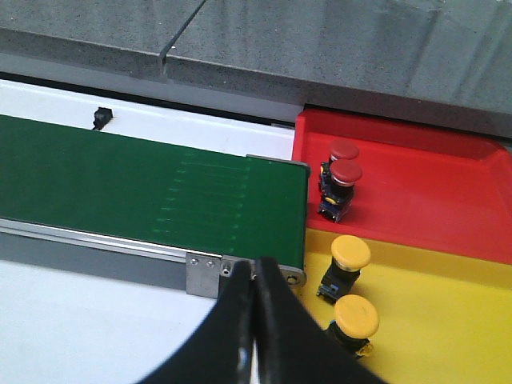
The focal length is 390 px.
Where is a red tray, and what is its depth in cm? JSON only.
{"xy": [434, 187], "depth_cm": 57.2}
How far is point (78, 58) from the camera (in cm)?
61.2
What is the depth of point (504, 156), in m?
0.594
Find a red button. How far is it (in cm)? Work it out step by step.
Position in the image: (342, 148)
Edges: (329, 149), (357, 147)
Span in the image = √((357 − 329)² + (149 − 147)²) = 28 px
True span ≈ 3.5 cm
Distance = focal length × true span / span in the image = 390 × 3.5 / 28 = 48.8 cm
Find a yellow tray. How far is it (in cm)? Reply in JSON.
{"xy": [443, 304], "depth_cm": 43.0}
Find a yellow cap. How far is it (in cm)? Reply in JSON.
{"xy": [356, 316], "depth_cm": 32.9}
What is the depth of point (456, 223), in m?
0.522
